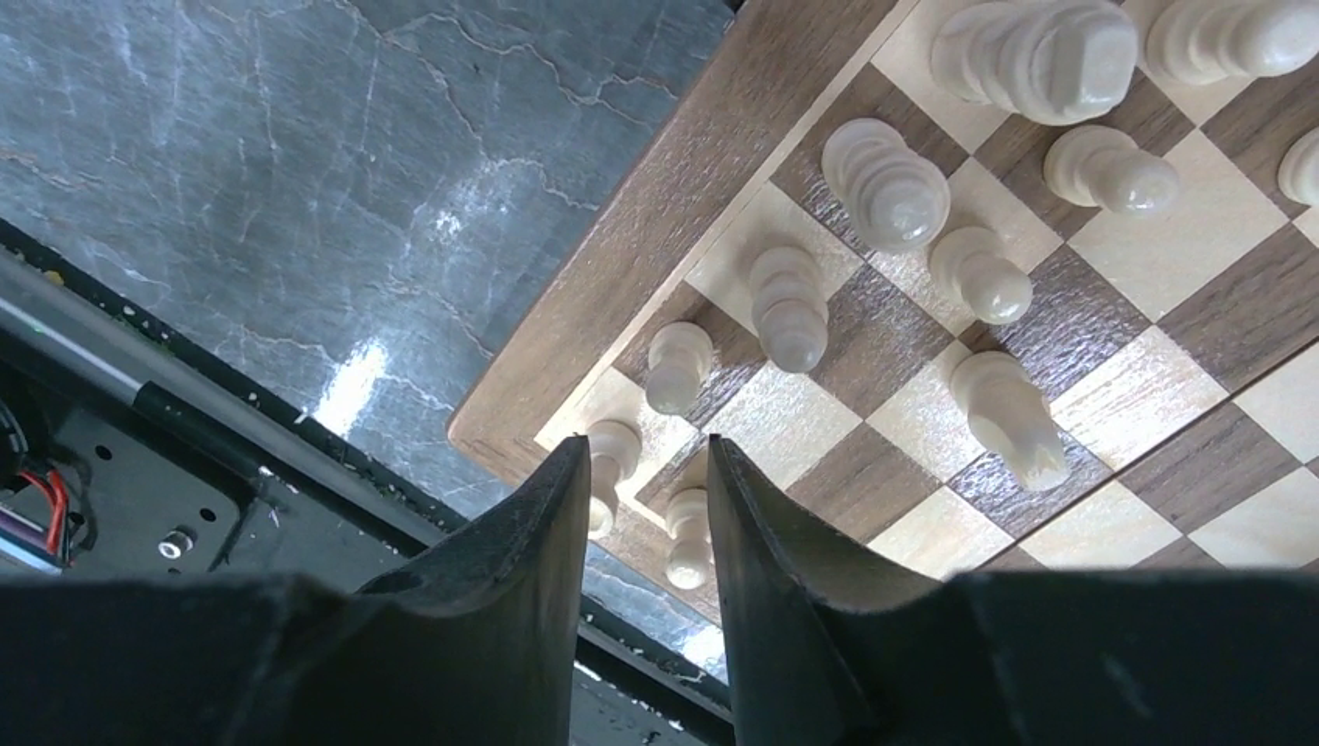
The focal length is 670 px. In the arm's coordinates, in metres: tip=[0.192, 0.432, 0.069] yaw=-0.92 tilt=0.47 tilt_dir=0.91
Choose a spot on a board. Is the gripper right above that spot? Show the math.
Board: at (1161, 342)
Going straight down, the gripper lands at: (663, 391)
Gap right in the picture ≈ 0.116 m
Gap up in the picture ≈ 0.021 m
Picture right, in the arm's axes = (cos(yaw), sin(yaw)) = (cos(-0.92), sin(-0.92)) = (0.606, -0.796)
Picture up, in the arm's axes = (-sin(yaw), cos(yaw)) = (0.796, 0.606)
Move = gap right × picture right + gap up × picture up = 0.116 × (0.606, -0.796) + 0.021 × (0.796, 0.606) = (0.087, -0.080) m
New position = tip + move = (0.192, 0.432) + (0.087, -0.080) = (0.279, 0.352) m
Length of the move = √(0.087² + (-0.080)²) = 0.118 m
Lined up (within 0.02 m)? 0.118 ≥ 0.02, so no
